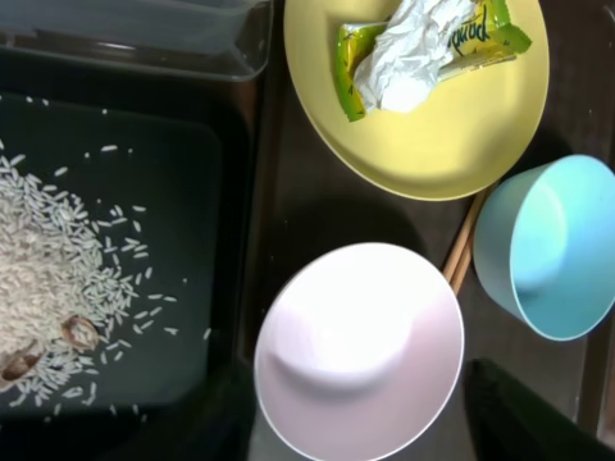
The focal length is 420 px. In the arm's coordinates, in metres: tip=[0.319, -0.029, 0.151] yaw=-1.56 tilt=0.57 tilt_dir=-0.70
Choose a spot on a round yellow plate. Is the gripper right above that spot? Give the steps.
Round yellow plate: pixel (434, 153)
Spot straight below the gripper: (250, 280)
Error right in the picture ≈ 0.120 m
Error up in the picture ≈ 0.081 m
Picture right, in the arm's axes = (cos(yaw), sin(yaw)) = (cos(-1.56), sin(-1.56)) = (0.011, -1.000)
Picture up, in the arm's axes = (-sin(yaw), cos(yaw)) = (1.000, 0.011)
Move = error right × picture right + error up × picture up = 0.120 × (0.011, -1.000) + 0.081 × (1.000, 0.011) = (0.082, -0.119) m
Target = tip + move = (0.319, -0.029) + (0.082, -0.119) = (0.401, -0.148) m
Length of the move = √(0.082² + (-0.119)²) = 0.145 m
Lined up (within 0.02 m)? 0.145 ≥ 0.02, so no
